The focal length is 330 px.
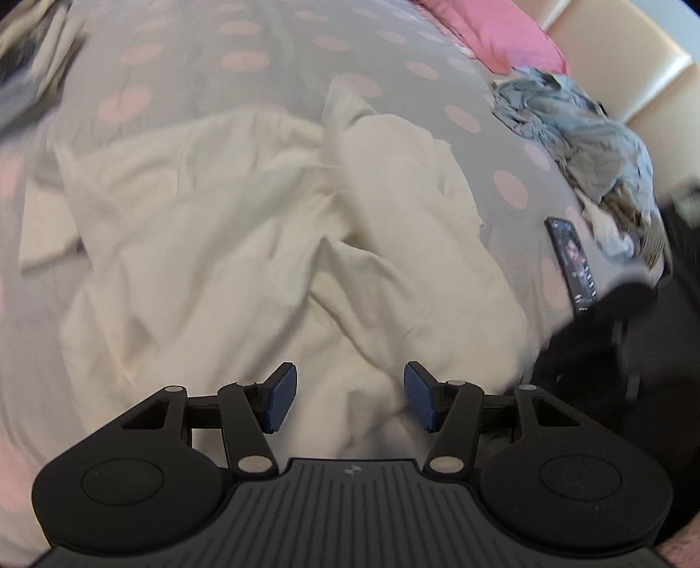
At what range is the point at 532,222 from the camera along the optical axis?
0.40 meters

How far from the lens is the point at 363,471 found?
0.06 metres

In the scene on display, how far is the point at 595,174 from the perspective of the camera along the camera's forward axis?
465mm

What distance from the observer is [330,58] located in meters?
0.41

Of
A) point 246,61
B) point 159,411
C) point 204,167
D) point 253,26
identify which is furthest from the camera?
point 253,26

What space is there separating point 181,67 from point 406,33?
0.53 meters

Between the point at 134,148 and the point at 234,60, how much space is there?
21.7 cm

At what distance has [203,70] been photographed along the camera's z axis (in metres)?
0.32

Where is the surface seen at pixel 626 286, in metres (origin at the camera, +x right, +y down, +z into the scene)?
(0.171, -0.005, 0.153)

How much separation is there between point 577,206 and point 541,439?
0.60 metres

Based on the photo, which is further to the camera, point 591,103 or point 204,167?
point 591,103

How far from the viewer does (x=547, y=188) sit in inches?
18.12

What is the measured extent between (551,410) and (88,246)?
0.962 feet

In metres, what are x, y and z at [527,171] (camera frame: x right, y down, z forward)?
(0.284, -0.202, 0.457)

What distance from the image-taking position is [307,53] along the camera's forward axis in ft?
1.33

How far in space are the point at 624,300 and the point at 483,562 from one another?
7.22 inches

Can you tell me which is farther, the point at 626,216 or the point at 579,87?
the point at 579,87

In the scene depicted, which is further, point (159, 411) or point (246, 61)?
point (246, 61)

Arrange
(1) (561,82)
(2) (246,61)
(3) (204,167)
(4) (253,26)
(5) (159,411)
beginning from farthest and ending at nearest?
1. (1) (561,82)
2. (4) (253,26)
3. (2) (246,61)
4. (3) (204,167)
5. (5) (159,411)

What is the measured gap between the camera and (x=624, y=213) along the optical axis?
0.42m

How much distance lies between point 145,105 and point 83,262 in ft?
0.68

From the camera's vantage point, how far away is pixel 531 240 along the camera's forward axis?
38.1cm

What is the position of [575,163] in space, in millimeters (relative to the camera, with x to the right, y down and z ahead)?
(444, -265, 510)
